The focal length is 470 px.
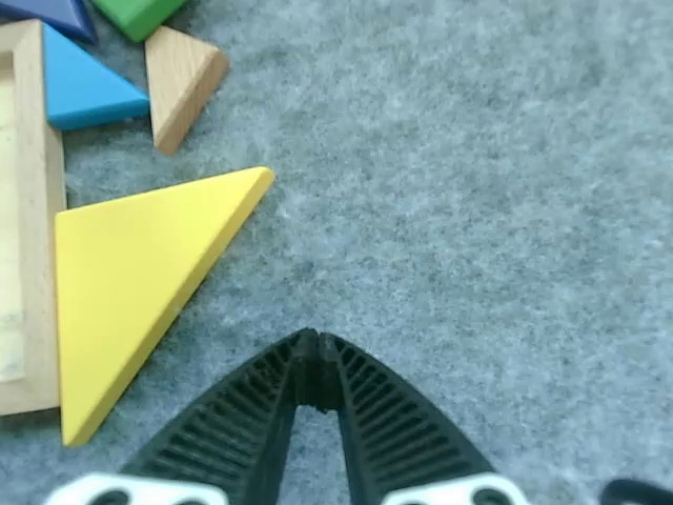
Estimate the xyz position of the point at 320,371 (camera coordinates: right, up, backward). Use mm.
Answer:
(-7, -29, -117)

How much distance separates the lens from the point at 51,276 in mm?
136

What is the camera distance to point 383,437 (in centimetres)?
8.8

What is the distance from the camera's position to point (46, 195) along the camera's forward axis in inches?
5.55

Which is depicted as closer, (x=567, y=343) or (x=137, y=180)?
(x=567, y=343)

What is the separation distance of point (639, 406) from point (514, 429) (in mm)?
33

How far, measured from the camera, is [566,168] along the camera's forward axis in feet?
0.444

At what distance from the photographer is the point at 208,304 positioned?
0.140 metres

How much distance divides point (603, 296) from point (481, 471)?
72 millimetres

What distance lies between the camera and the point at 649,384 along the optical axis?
0.125 m

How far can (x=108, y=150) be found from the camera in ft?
0.497

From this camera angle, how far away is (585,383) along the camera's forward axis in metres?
0.127

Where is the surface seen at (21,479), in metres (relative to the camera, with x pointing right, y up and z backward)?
(-0.096, -0.066, -0.138)

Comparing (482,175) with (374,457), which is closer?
(374,457)

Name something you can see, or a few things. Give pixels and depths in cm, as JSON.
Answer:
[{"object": "yellow triangle", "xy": [133, 274], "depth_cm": 13.3}]

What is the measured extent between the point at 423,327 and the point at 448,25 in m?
0.092

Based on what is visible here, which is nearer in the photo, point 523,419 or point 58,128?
point 523,419

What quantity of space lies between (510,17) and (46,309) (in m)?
0.161
